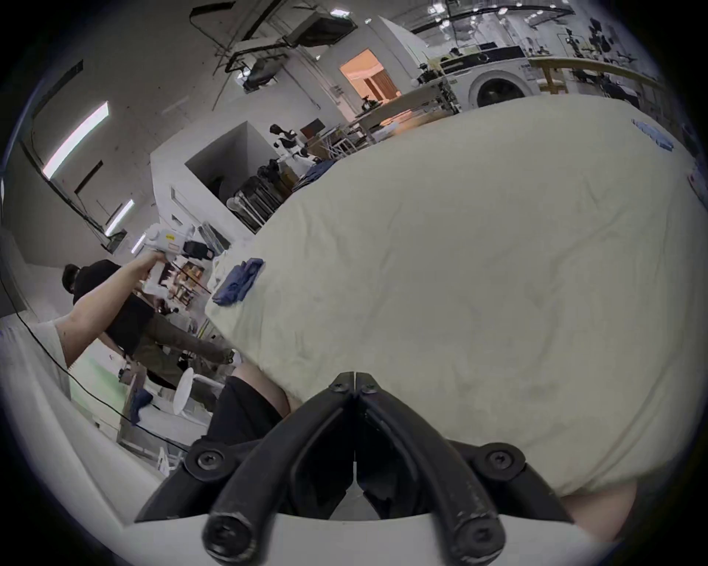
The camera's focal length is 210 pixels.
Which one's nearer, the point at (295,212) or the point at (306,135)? The point at (295,212).
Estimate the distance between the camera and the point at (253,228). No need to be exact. Approximately 4.4 m.
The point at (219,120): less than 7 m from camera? Yes.
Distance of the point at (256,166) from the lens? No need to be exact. Approximately 4.8 m.
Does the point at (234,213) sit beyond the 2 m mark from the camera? Yes.
